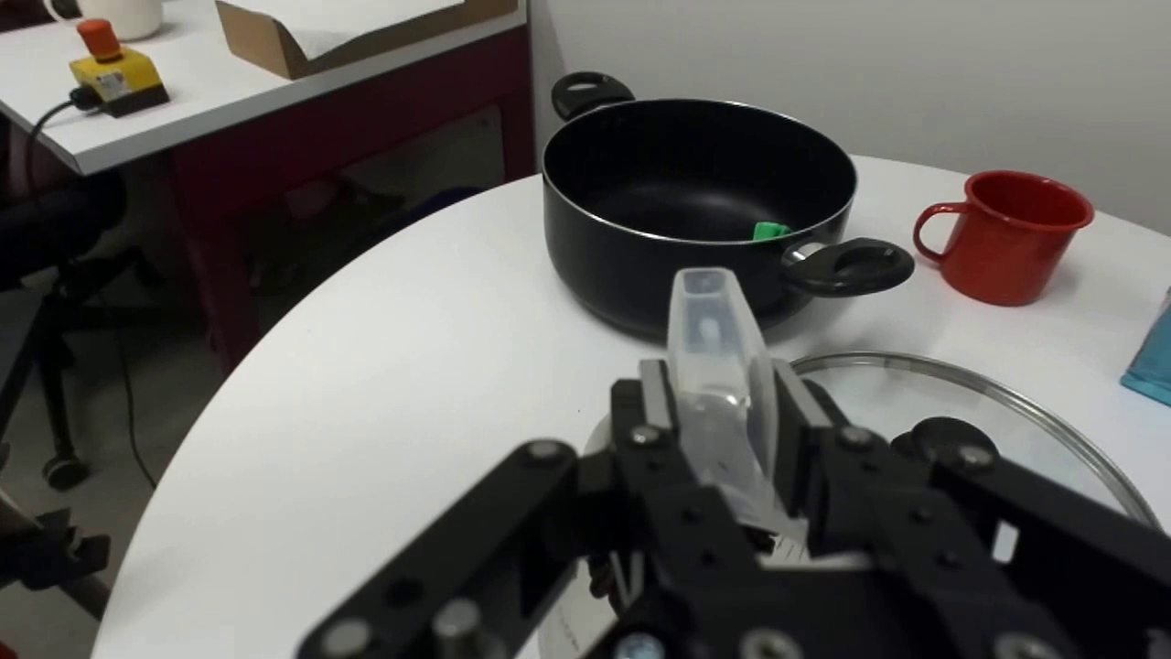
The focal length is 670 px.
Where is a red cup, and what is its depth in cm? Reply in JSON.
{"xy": [1002, 273], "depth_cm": 55.7}
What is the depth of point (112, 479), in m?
1.31
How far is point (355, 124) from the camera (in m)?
0.98
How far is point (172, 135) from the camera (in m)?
0.79
